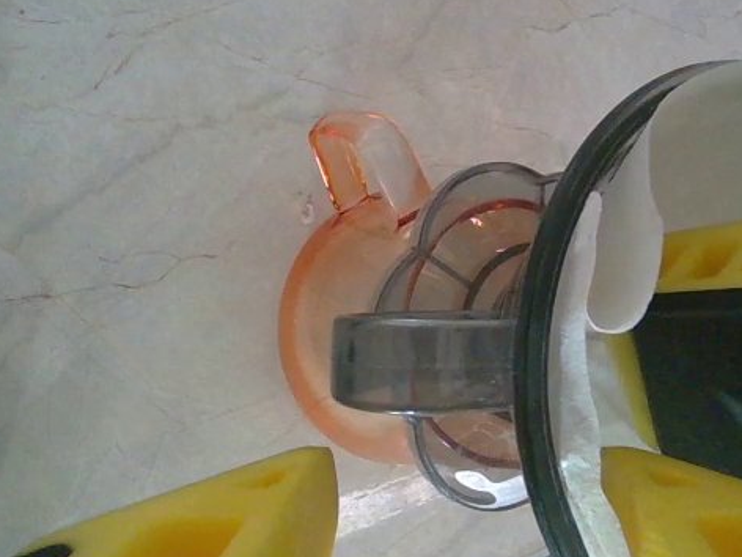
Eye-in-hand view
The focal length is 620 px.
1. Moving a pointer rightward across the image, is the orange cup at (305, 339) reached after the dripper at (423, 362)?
No
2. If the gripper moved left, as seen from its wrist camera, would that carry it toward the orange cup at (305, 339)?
Yes
